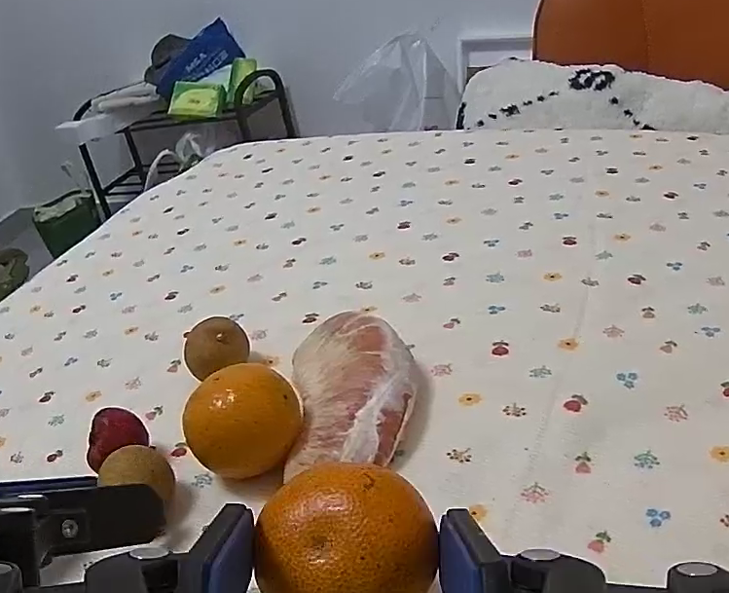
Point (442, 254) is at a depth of 13.5 inches.
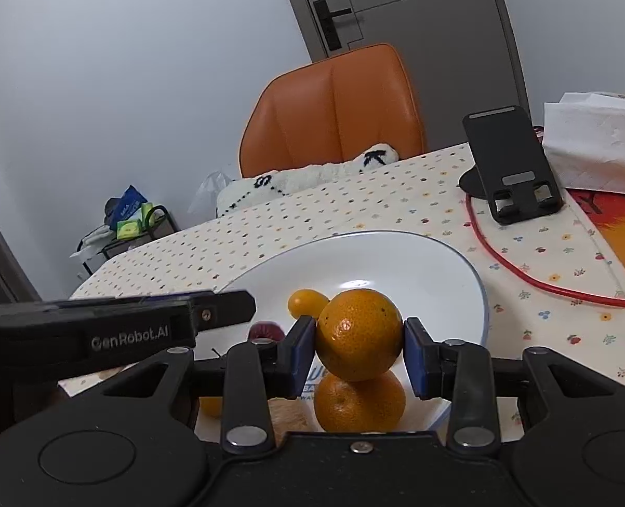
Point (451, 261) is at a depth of 8.7 inches.
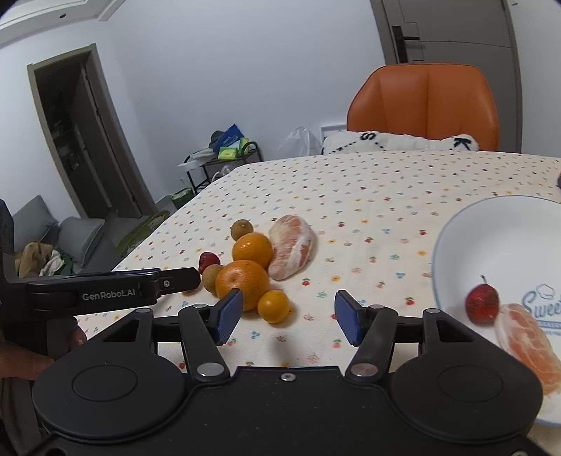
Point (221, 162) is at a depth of 73.4 inches.
